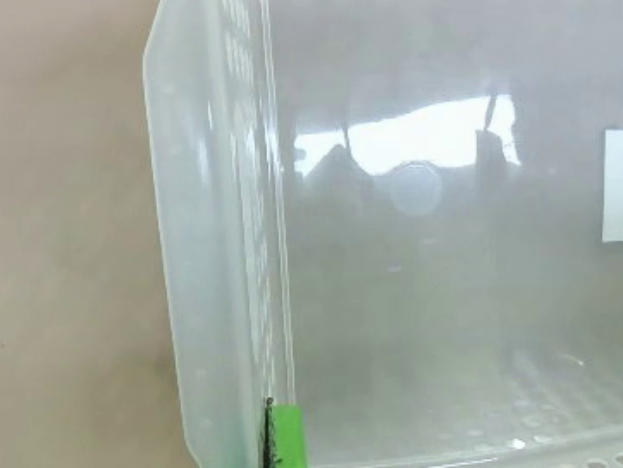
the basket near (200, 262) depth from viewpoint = 10.0 cm.
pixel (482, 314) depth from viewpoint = 18.6 cm.
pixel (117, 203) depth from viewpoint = 17.1 cm.
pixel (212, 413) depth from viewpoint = 10.3 cm.
